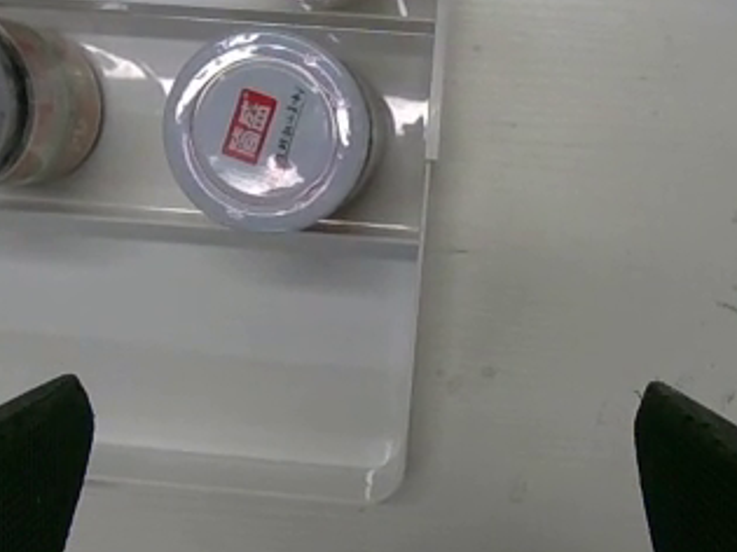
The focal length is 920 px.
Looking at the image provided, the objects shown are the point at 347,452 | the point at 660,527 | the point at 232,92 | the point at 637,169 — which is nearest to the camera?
the point at 660,527

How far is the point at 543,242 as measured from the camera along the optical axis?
1.217ft

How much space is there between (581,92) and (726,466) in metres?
0.276

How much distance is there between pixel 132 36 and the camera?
1.209ft

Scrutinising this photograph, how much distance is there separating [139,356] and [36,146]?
0.353ft

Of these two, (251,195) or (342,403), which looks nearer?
(251,195)

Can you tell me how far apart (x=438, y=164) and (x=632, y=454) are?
0.146 m

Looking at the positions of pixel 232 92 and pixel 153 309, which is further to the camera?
pixel 153 309

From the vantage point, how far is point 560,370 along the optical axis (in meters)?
0.377

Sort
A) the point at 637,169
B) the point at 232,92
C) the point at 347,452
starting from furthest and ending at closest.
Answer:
1. the point at 347,452
2. the point at 637,169
3. the point at 232,92

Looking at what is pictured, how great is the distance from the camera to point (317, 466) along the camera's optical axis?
389 millimetres

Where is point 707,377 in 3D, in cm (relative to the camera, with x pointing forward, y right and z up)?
(37.2, 14.0, -4.2)

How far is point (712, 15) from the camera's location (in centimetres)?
35.3

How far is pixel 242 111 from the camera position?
275 millimetres

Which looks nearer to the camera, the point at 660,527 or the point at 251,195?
the point at 660,527

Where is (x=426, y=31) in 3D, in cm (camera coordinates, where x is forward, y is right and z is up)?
(35.8, 2.3, 9.5)

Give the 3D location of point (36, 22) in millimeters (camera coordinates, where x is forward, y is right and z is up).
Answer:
(371, -132, 101)

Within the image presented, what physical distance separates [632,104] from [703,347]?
4.05 inches

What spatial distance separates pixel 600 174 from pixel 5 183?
224 millimetres

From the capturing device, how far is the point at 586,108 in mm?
362

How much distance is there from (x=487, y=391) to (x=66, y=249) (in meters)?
0.185

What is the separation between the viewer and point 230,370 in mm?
386

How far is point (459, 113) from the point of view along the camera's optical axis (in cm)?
36.8
